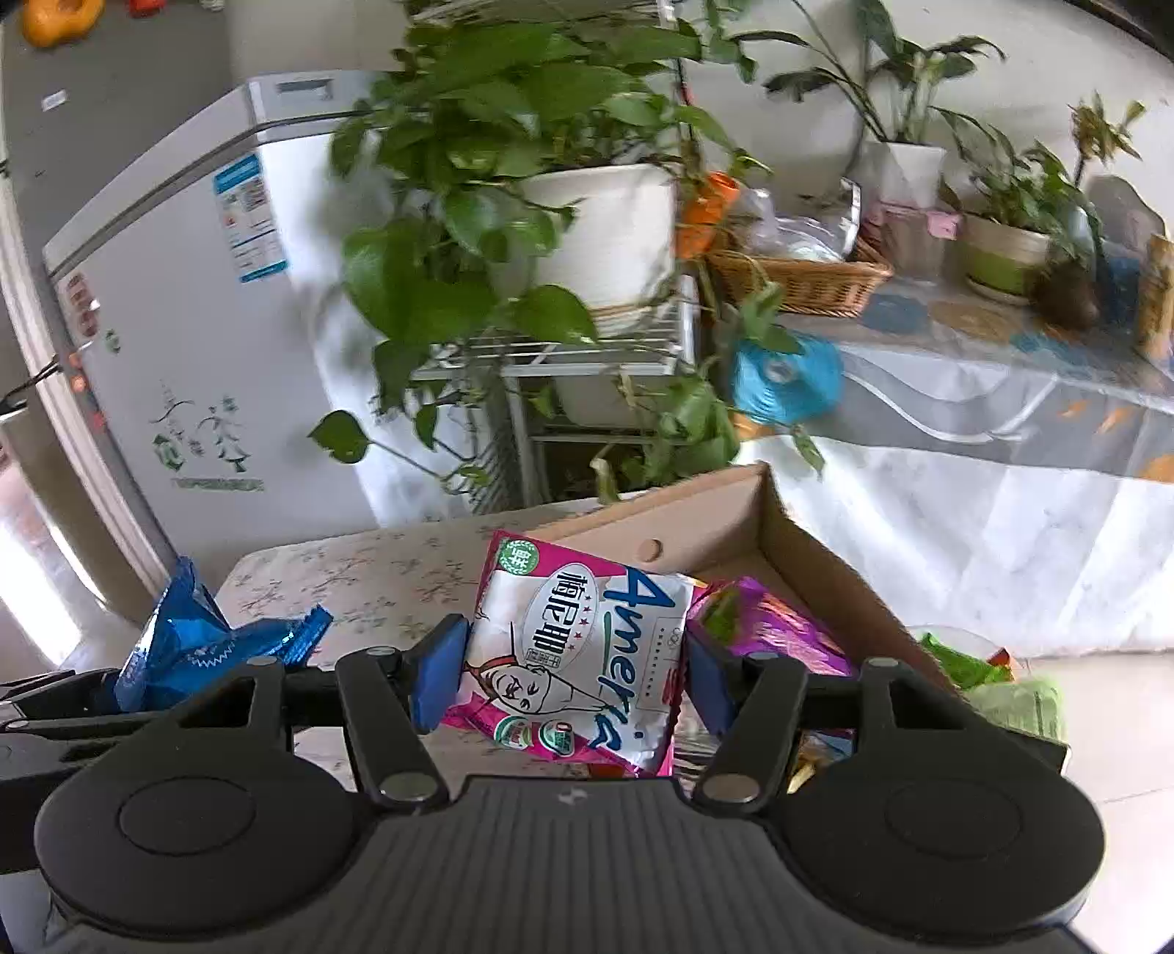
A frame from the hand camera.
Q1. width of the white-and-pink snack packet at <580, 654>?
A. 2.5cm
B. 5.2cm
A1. B. 5.2cm

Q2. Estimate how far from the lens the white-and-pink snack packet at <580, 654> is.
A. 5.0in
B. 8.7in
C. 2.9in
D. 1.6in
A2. A. 5.0in

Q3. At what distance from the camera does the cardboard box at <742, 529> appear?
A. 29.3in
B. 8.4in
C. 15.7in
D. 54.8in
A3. C. 15.7in

